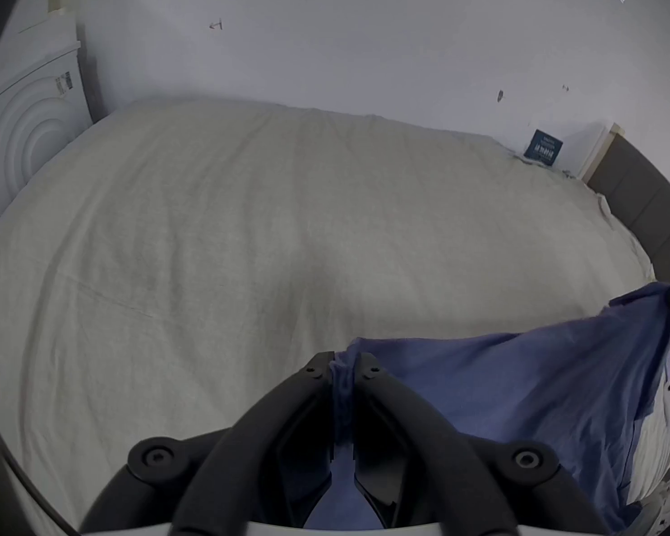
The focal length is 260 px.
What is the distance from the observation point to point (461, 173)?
0.528 meters

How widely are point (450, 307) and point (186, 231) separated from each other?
1.232 feet

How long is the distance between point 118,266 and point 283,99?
2.377ft

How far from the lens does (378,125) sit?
0.635 meters

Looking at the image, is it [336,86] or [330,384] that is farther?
[336,86]

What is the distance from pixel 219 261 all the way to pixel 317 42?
0.712m

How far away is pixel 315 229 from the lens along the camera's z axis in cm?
35.6

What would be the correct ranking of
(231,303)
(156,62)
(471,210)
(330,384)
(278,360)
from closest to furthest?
(330,384) → (278,360) → (231,303) → (471,210) → (156,62)

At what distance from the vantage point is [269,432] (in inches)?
2.36

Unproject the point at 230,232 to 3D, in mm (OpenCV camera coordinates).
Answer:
(-145, -48, 334)

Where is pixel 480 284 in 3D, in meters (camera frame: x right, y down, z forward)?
(0.213, 0.027, 0.337)

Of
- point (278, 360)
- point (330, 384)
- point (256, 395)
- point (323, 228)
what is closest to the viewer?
point (330, 384)

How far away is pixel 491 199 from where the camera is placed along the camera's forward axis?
47.8 centimetres

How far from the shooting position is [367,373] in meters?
0.090

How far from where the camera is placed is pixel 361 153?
511mm

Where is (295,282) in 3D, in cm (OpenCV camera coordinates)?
(-4.7, 1.7, 30.3)

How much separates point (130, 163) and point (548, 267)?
0.877 m

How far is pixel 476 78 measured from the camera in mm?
586

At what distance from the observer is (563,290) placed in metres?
0.347

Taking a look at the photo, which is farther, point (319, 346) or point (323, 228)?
point (323, 228)

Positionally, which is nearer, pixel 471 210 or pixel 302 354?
pixel 302 354

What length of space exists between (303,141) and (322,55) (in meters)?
0.372

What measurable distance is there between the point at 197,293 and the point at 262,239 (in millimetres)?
110
